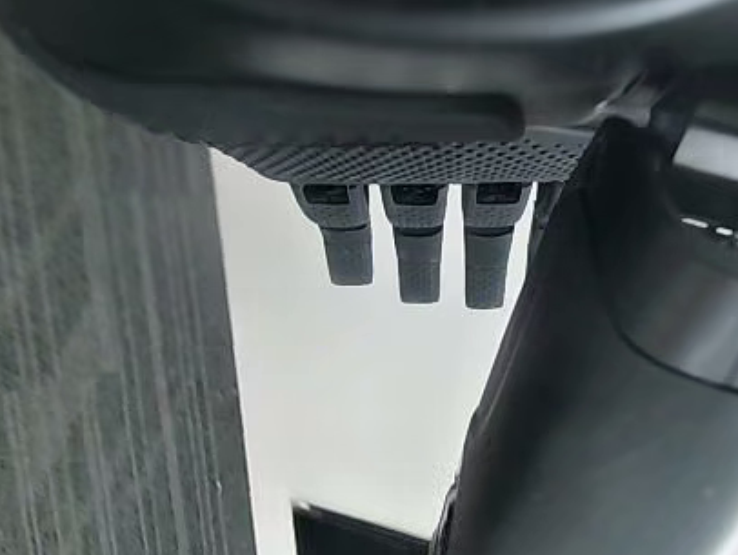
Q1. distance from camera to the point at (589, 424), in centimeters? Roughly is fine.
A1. 5 cm

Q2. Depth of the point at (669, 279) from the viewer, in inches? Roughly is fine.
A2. 2 in

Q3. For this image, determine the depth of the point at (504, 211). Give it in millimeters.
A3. 142 mm

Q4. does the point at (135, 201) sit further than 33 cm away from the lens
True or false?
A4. True

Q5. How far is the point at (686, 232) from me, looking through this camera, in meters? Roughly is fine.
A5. 0.05 m

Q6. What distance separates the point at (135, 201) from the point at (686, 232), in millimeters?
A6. 734 mm

